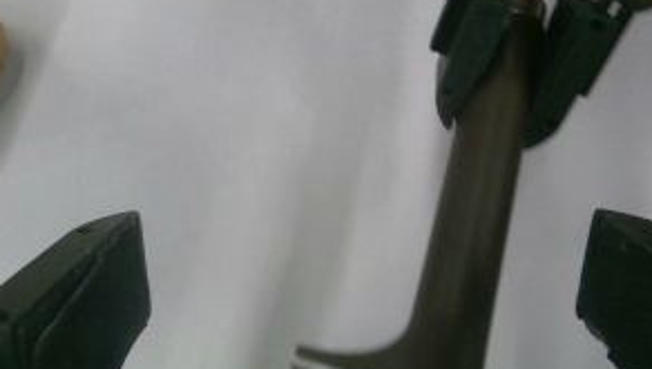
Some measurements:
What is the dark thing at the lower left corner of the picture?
It is a finger of the gripper that the camera is mounted on.
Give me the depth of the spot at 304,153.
19.7 cm
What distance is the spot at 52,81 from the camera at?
20.1 cm
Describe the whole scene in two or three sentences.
A dark, long-handled object is held at the top by a dark gripper, above a plain pale surface. Its lower end flares out to the left and runs off the bottom of the picture. The dark fingers of the camera's own gripper show at the left and right edges, and a bit of a tan object peeks in at the upper left.
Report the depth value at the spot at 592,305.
9.1 cm
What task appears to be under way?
Passing an object between two grippers
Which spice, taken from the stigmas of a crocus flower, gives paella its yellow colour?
Saffron
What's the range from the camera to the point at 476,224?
12.0 cm
